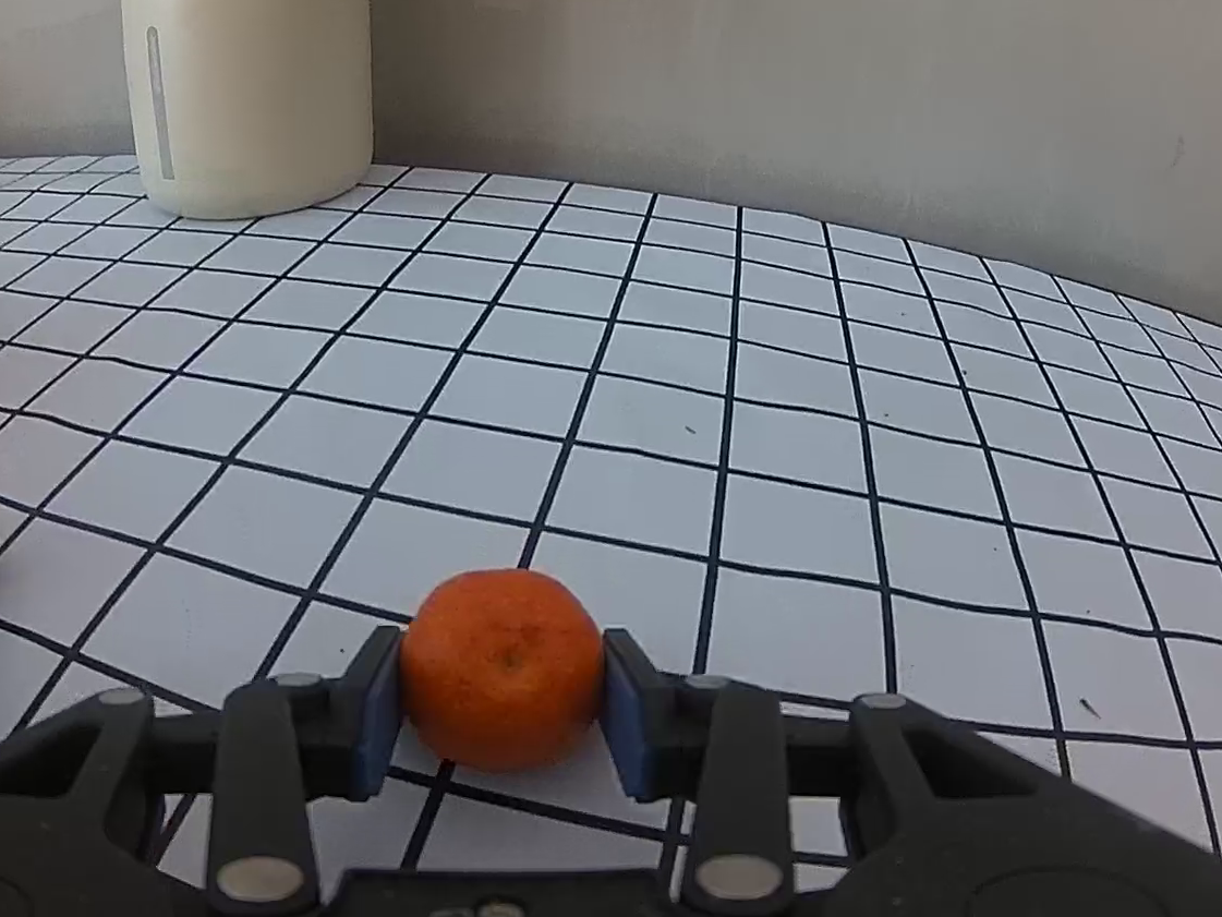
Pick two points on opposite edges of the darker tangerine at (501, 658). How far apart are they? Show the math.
Physical span ≈ 3.5 cm
Opposite edges: (501, 569), (501, 773)
Span in pixels = 773 - 569 = 204 px
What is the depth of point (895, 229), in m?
0.429
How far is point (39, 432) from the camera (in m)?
0.248
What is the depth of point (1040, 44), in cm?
33.8
